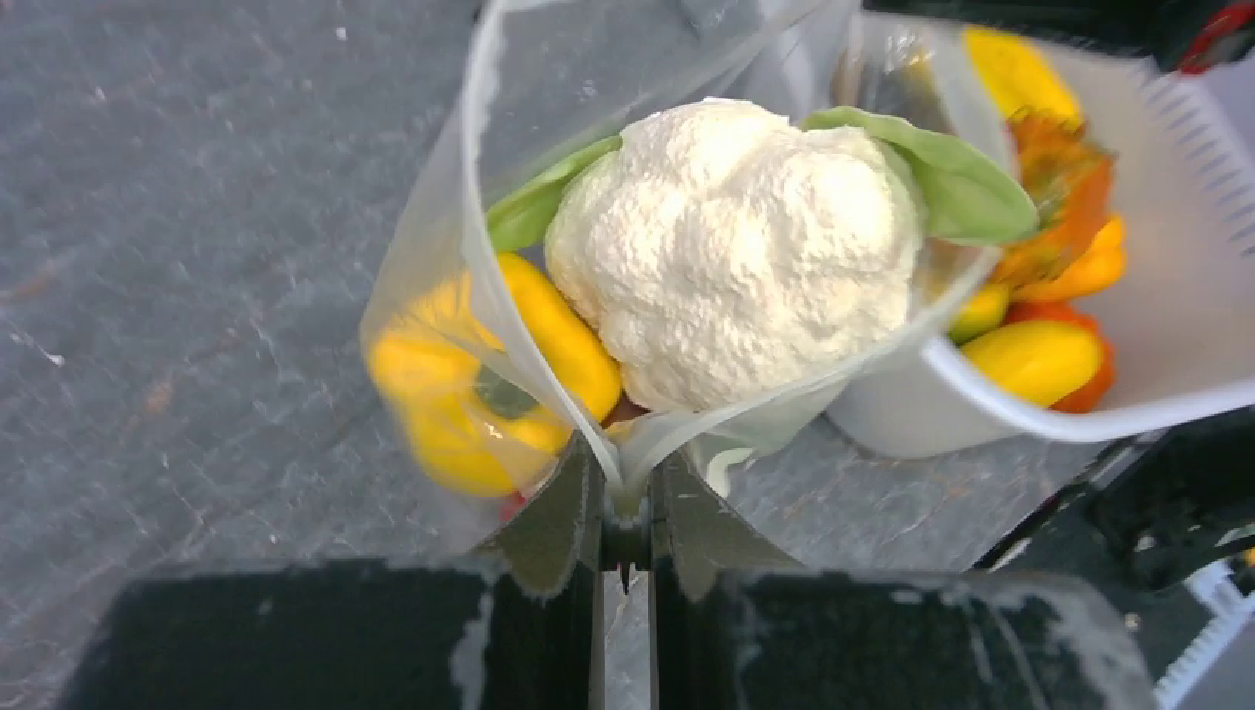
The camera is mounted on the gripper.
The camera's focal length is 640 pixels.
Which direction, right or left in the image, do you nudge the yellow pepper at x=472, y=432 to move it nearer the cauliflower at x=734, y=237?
Right
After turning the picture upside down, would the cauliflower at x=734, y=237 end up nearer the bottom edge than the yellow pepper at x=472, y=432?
Yes
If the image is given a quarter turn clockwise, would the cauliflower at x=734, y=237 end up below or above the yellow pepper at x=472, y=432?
Below
